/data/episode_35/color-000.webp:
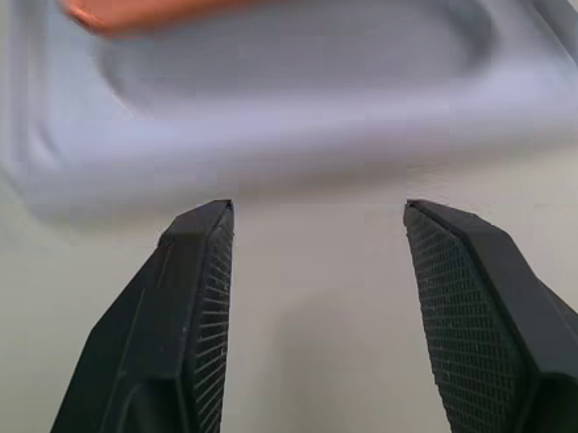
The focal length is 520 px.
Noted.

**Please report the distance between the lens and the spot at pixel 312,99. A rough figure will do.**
7 in

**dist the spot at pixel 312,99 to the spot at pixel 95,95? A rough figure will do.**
3 in

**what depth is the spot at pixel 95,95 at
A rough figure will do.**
6 in

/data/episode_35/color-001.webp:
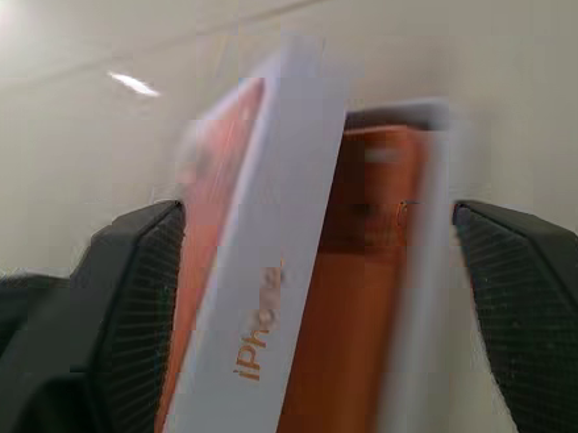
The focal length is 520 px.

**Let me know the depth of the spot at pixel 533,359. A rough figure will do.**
3 in

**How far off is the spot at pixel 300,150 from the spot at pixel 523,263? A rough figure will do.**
3 in

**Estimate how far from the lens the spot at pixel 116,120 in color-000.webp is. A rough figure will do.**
6 in

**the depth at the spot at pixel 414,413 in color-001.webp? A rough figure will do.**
6 in

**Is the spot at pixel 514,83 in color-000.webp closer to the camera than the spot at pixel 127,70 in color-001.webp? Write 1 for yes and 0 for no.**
1

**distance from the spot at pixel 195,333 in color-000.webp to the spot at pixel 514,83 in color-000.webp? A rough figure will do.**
6 in

